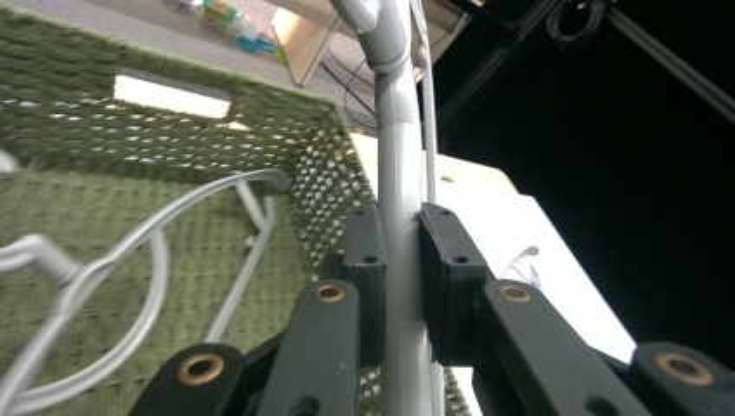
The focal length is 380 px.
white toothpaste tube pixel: not in view
green woven basket (x, y): column 130, row 130
